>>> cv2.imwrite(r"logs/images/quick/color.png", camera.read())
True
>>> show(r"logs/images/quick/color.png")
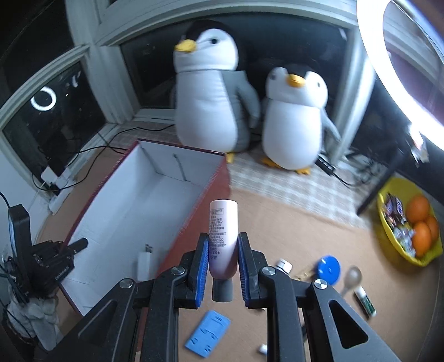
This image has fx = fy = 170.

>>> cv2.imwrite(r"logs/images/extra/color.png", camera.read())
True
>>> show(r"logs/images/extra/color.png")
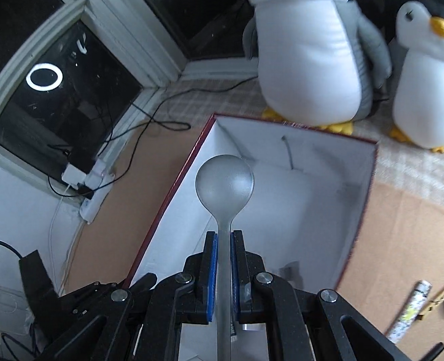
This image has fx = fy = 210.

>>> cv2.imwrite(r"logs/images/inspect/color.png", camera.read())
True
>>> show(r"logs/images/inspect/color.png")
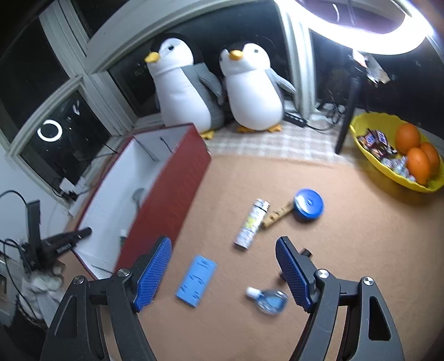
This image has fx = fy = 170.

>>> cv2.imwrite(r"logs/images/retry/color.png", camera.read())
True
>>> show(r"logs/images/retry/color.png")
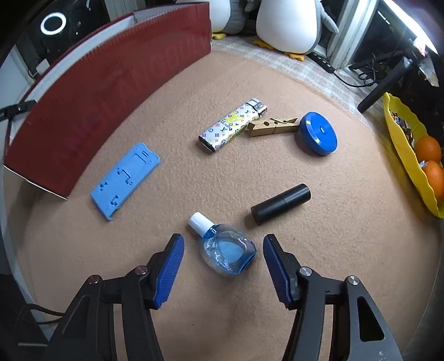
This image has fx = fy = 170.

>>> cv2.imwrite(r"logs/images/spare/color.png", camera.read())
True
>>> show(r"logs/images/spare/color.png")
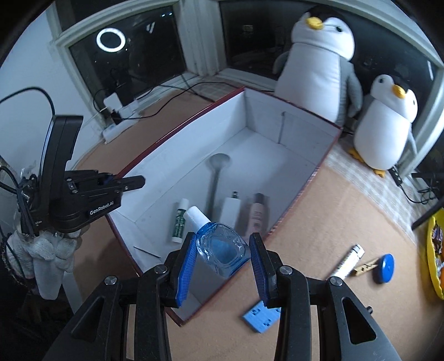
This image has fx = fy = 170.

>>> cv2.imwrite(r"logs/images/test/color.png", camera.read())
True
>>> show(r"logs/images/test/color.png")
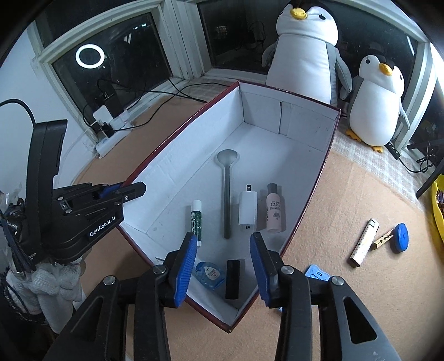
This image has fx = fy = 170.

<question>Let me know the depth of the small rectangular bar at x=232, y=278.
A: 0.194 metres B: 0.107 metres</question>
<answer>A: 0.194 metres</answer>
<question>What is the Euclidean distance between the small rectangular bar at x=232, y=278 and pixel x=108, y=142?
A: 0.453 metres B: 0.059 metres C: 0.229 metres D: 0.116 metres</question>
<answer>A: 0.453 metres</answer>
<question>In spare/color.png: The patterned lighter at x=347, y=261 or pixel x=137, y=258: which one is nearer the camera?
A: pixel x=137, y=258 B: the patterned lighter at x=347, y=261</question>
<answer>A: pixel x=137, y=258</answer>
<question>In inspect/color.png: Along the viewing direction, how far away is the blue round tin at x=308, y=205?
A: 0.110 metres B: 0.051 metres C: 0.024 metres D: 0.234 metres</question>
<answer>D: 0.234 metres</answer>
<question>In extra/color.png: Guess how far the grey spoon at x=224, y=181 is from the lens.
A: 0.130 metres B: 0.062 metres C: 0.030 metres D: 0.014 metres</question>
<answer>A: 0.130 metres</answer>
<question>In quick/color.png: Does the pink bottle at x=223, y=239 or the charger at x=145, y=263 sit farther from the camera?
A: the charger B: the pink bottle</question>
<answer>A: the charger</answer>
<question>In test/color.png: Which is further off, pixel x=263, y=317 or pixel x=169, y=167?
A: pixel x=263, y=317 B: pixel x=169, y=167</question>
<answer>B: pixel x=169, y=167</answer>
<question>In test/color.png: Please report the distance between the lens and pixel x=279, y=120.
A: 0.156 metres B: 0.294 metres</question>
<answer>B: 0.294 metres</answer>
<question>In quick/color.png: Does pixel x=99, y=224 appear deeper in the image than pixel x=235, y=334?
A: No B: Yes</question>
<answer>B: Yes</answer>
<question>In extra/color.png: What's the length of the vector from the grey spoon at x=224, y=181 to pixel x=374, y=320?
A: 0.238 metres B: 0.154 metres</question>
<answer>A: 0.238 metres</answer>
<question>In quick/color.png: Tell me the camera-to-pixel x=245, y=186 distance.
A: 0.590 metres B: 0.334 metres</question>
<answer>B: 0.334 metres</answer>
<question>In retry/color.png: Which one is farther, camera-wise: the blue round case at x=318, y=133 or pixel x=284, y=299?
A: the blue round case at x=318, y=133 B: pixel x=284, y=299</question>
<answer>A: the blue round case at x=318, y=133</answer>
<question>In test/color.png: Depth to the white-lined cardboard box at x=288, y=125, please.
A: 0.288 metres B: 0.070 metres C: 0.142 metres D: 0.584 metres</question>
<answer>A: 0.288 metres</answer>
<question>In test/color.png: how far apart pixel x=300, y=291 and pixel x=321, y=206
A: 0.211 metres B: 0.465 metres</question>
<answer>A: 0.211 metres</answer>
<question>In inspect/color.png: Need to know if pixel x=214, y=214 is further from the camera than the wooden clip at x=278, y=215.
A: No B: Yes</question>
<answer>B: Yes</answer>
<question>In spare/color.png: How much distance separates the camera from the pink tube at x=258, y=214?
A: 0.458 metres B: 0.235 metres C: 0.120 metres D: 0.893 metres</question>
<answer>B: 0.235 metres</answer>
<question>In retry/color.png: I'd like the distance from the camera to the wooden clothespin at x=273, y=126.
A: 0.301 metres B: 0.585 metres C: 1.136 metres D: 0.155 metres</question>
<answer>D: 0.155 metres</answer>
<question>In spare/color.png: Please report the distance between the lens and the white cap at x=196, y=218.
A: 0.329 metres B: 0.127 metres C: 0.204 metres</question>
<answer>B: 0.127 metres</answer>
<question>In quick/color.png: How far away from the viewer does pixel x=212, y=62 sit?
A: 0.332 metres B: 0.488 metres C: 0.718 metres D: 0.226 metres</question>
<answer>D: 0.226 metres</answer>
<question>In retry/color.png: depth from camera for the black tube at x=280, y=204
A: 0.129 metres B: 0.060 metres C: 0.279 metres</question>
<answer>A: 0.129 metres</answer>
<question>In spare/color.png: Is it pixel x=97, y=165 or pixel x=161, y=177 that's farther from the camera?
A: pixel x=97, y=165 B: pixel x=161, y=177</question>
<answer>A: pixel x=97, y=165</answer>
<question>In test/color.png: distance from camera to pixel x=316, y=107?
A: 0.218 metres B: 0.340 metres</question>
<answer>A: 0.218 metres</answer>
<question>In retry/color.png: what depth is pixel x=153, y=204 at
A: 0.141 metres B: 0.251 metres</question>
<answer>A: 0.141 metres</answer>
